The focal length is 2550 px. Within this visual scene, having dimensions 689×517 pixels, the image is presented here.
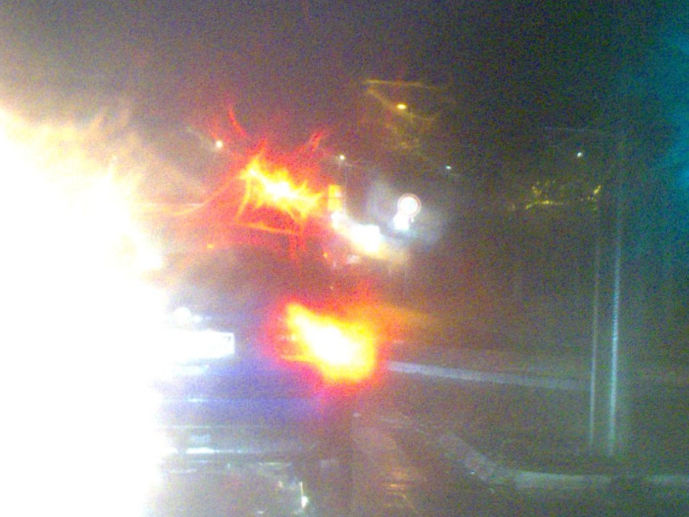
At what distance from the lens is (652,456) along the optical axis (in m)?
16.6

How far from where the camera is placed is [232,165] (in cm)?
1239

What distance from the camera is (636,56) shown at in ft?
55.0

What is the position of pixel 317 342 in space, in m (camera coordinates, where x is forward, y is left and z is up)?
(12.39, 0.13, -0.41)

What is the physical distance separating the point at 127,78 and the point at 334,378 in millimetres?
1756

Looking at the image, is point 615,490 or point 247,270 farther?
point 615,490

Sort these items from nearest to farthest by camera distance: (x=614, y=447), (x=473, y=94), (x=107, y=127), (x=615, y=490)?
1. (x=107, y=127)
2. (x=615, y=490)
3. (x=614, y=447)
4. (x=473, y=94)

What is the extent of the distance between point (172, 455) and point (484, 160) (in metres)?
53.8

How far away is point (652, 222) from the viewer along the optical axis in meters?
16.8

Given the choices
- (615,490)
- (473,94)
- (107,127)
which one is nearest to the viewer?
(107,127)

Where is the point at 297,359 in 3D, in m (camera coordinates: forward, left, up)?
(12.38, 0.22, -0.48)

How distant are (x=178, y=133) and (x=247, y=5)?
0.70 meters

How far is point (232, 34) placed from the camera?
1234cm

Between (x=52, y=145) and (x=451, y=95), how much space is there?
176ft

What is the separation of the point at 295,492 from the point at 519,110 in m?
53.8

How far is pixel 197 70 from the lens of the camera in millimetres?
12258

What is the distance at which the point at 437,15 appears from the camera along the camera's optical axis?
215ft

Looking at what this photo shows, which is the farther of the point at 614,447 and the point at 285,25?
the point at 614,447

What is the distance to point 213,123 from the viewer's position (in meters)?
12.3

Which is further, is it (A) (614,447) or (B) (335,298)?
(A) (614,447)

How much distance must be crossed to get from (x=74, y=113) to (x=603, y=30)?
560 centimetres

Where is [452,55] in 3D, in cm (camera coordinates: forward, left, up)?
(6559, -278, 515)

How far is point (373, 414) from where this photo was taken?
1238 cm
